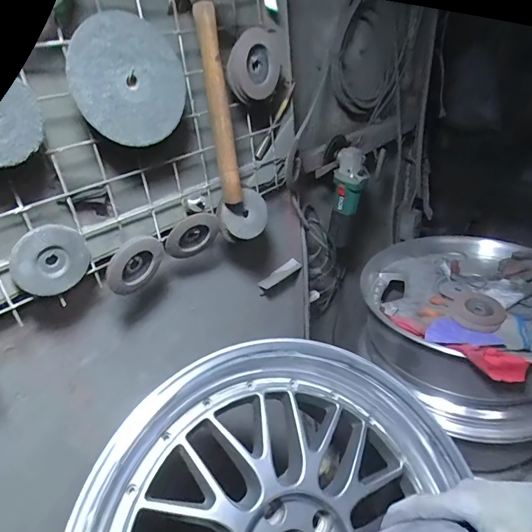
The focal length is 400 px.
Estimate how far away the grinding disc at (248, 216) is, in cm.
71.6
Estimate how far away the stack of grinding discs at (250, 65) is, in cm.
65.0
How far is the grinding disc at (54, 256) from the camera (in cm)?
51.3
